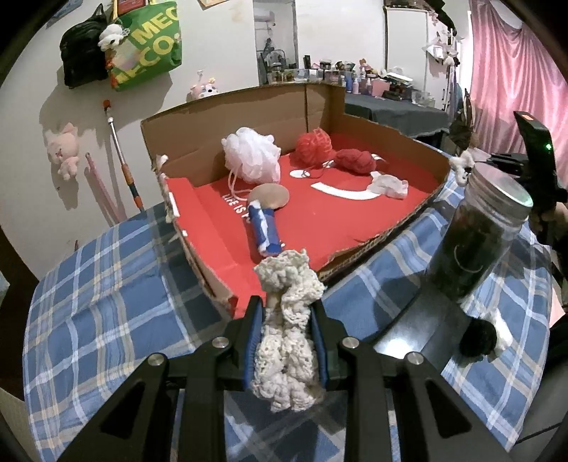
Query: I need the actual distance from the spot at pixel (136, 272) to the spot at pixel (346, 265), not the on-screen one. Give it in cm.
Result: Best guess: 22.1 centimeters.
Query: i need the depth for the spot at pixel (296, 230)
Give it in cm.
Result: Around 23.8 centimeters.
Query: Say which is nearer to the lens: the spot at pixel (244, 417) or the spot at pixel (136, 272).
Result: The spot at pixel (244, 417) is in front.
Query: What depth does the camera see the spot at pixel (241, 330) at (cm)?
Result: 8.6 centimeters.
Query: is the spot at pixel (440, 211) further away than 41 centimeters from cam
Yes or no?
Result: no
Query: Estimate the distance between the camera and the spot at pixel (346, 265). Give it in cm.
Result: Its depth is about 15.7 centimeters.
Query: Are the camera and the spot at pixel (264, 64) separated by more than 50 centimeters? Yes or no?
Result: yes
